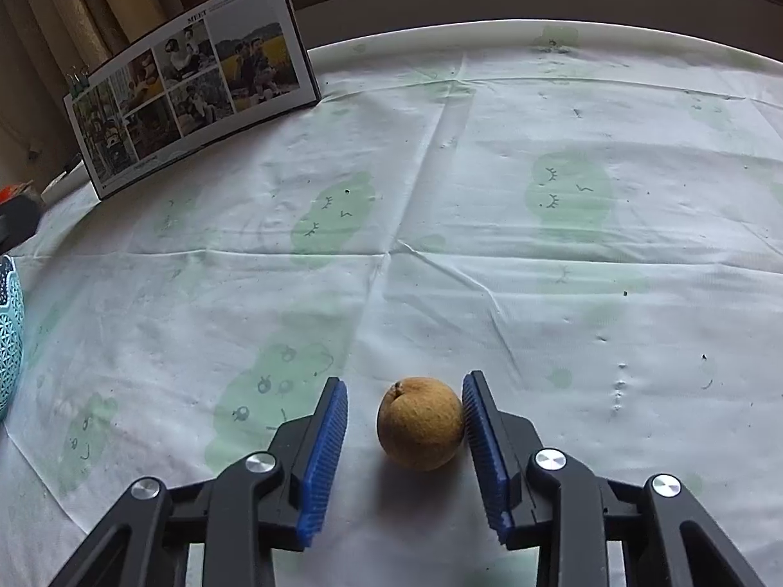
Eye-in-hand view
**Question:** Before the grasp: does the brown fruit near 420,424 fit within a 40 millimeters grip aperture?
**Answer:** yes

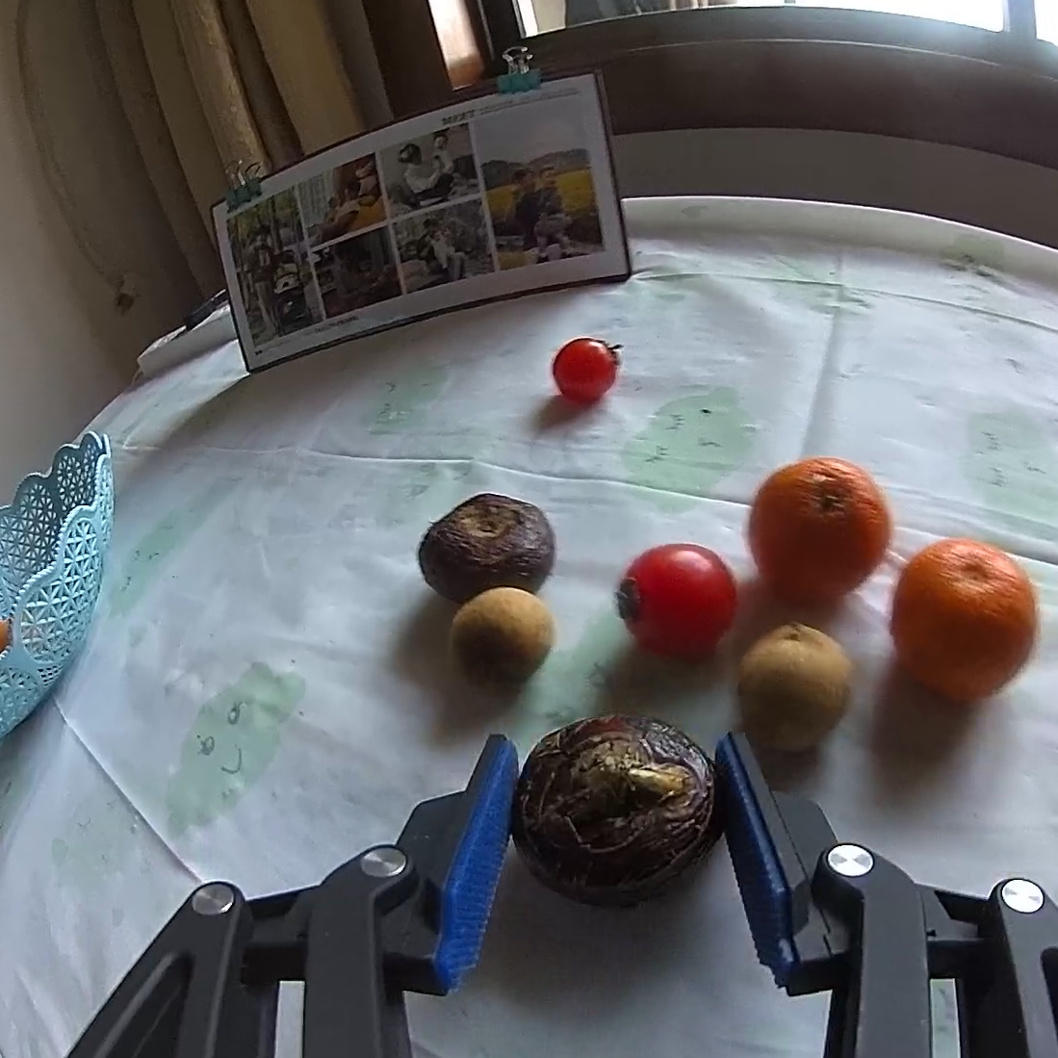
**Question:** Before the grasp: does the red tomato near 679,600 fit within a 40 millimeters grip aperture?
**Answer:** yes

